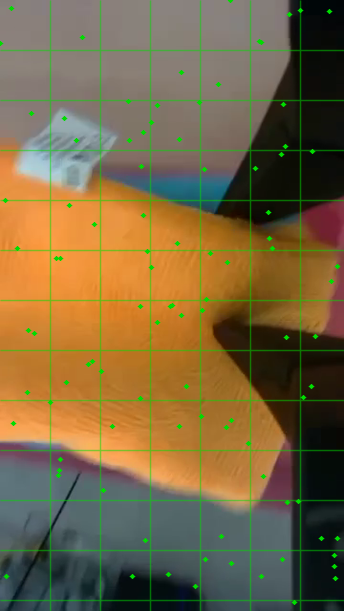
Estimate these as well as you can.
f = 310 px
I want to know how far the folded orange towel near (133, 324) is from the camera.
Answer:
Around 9.9 cm
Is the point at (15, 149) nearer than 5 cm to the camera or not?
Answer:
No
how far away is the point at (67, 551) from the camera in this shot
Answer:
Around 190.7 cm
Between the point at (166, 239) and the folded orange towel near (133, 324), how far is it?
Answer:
Around 2.9 cm
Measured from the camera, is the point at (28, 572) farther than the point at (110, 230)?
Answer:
Yes
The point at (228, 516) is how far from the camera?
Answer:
Around 154.5 cm
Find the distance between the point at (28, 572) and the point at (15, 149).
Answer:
Around 282.5 cm
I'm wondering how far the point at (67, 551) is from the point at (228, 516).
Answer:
Around 111.4 cm
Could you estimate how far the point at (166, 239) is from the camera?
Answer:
Around 9.0 cm
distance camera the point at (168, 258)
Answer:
Around 9.1 cm
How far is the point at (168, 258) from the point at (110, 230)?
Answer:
Around 1.9 cm
